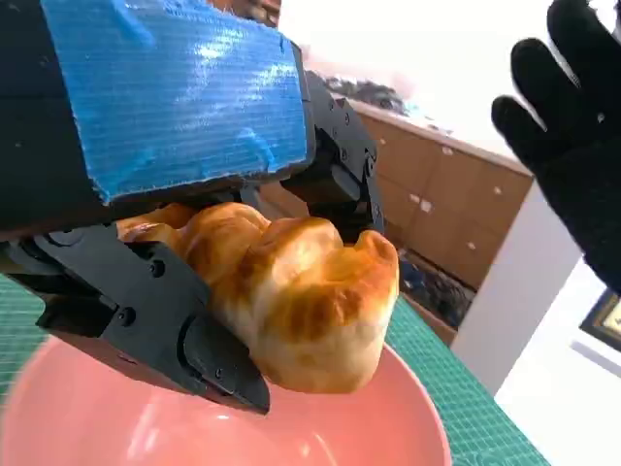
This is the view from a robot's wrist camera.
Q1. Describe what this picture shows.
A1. A close-up shows black gripper jaws holding a shiny browned piece of bread above a pink bowl, with a black-gloved hand or similar black shape at the upper right and brown cabinets in the background.

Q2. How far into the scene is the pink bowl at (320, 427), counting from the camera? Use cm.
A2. 25.1

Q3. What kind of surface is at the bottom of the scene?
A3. A green surface with a grid pattern

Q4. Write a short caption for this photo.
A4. A black robot gripper with blue tape holds a golden-brown piece of bread over a pink bowl.

